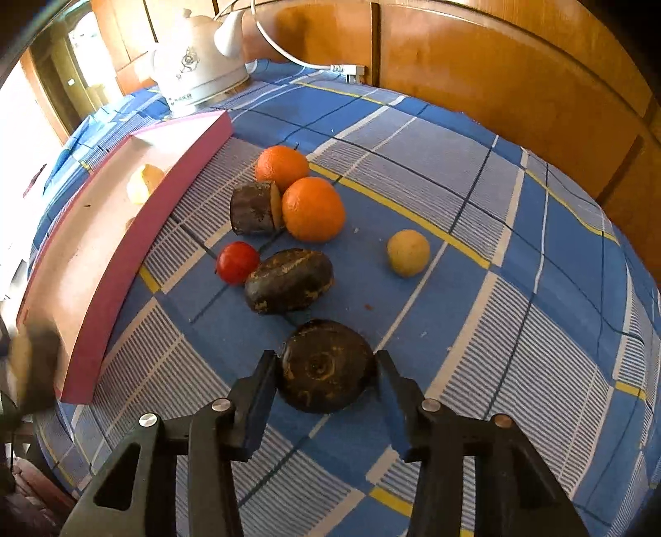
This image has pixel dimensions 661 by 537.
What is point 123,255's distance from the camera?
138mm

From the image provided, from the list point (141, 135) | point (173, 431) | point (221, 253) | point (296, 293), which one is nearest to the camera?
point (173, 431)

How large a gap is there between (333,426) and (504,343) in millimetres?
114

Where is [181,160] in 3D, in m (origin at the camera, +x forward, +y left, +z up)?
(0.170, 0.122, 0.109)

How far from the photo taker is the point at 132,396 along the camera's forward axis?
0.120 meters

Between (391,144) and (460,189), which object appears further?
(391,144)

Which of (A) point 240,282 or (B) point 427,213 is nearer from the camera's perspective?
(A) point 240,282

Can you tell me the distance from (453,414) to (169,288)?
0.179m

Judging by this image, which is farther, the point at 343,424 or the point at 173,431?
the point at 343,424

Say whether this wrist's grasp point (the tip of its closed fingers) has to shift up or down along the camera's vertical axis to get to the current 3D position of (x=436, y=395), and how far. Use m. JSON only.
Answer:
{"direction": "down", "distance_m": 0.021}

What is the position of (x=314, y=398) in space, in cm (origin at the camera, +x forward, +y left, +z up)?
(10.4, 0.5, -4.8)

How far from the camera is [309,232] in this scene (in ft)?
0.483

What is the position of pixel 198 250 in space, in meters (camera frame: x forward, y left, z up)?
(0.167, 0.092, 0.028)

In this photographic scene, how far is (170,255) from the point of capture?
0.546 feet

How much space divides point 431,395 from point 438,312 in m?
0.049

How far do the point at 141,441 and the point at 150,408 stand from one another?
0.295ft

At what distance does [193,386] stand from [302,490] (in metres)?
0.084

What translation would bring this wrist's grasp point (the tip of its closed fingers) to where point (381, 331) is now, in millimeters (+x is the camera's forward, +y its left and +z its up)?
(9, -30, 12)

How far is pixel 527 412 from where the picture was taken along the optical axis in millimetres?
107

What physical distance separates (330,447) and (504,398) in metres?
0.105

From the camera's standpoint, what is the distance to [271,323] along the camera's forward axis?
14.3 cm

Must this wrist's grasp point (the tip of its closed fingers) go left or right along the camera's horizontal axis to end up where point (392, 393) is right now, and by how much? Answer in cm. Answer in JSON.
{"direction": "right", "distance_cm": 2.4}

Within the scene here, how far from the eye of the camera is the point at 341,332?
0.112m

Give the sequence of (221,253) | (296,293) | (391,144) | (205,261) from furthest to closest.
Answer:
(391,144)
(205,261)
(221,253)
(296,293)

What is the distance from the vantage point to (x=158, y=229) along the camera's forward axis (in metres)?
0.171

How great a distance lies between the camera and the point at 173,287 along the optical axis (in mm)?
155

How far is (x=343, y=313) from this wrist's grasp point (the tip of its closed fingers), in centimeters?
2.9
